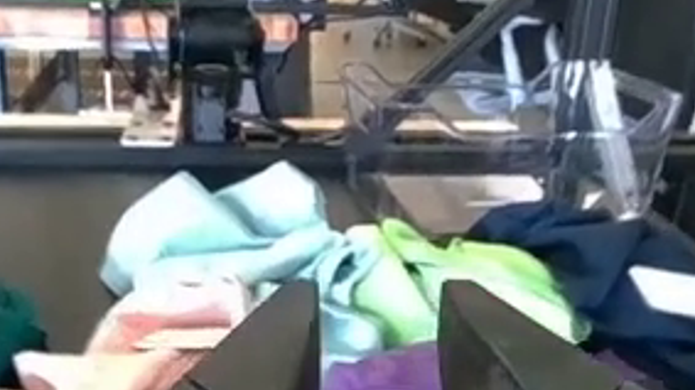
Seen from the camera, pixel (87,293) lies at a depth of 50.9 centimeters.
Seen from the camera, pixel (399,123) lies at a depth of 72.0 centimeters.
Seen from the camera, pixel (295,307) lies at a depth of 9.5 centimeters.
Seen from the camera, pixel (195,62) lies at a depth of 72.7 centimeters.
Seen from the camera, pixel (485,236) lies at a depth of 52.6 centimeters.
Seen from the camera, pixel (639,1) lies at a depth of 333.9 centimeters.
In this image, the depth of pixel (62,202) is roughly 65.2 centimeters.
